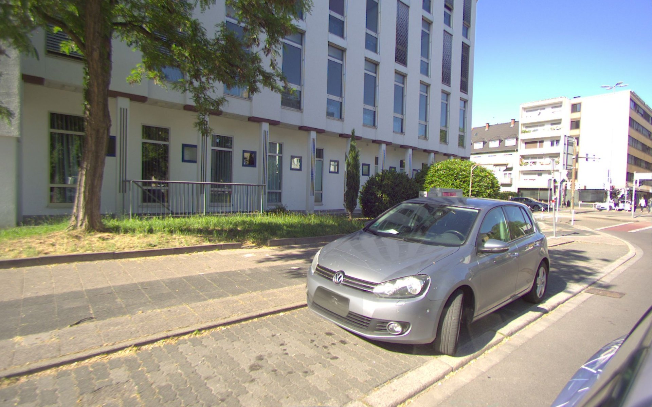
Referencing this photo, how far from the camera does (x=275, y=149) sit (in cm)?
1494

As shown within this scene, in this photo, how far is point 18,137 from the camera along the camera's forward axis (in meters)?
7.82

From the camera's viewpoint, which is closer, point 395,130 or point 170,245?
point 170,245

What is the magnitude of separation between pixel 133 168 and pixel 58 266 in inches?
260

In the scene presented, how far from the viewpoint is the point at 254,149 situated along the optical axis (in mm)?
14021

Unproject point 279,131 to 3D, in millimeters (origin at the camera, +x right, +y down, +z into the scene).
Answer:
(-1840, -2892, 14858)

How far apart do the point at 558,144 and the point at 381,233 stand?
2694 inches

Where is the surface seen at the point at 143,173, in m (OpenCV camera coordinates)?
(-6.38, -0.90, 12.10)

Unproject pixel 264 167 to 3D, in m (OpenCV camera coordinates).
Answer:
(-2.20, -1.20, 12.97)

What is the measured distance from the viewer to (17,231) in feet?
21.6

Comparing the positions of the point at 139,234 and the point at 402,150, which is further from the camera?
the point at 402,150

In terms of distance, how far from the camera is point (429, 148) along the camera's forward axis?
66.8ft

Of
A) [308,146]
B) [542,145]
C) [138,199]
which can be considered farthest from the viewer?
[542,145]

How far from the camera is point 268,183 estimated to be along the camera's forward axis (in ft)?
43.0

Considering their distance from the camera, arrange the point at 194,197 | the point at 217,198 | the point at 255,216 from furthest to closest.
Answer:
1. the point at 217,198
2. the point at 194,197
3. the point at 255,216

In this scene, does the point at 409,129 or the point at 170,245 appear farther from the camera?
the point at 409,129

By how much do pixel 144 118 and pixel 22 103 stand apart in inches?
130

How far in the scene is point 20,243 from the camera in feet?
18.9

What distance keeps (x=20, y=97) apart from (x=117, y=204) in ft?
11.0

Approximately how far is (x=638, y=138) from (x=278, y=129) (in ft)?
226

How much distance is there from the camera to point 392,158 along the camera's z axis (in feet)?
65.7

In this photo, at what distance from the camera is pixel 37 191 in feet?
31.5

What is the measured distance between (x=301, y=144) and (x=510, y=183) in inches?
2413
